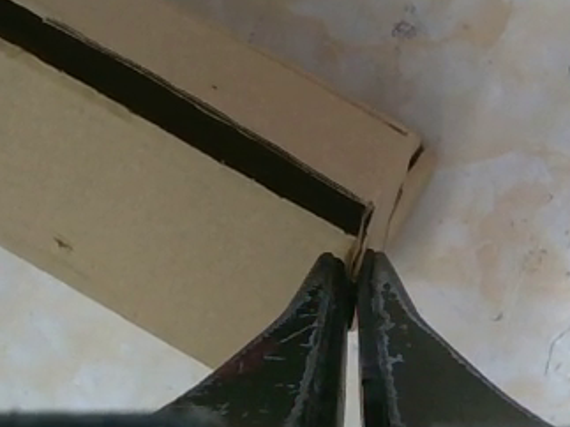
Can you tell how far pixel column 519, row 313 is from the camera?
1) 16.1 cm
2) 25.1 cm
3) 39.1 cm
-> 2) 25.1 cm
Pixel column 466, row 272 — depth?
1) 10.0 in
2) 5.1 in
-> 1) 10.0 in
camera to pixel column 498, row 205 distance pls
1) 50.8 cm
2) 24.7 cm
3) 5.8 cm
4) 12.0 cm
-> 2) 24.7 cm
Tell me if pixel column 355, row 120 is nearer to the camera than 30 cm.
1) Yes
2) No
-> 1) Yes
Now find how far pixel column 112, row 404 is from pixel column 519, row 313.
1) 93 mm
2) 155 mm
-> 2) 155 mm
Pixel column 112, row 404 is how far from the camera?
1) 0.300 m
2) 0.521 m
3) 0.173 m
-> 1) 0.300 m
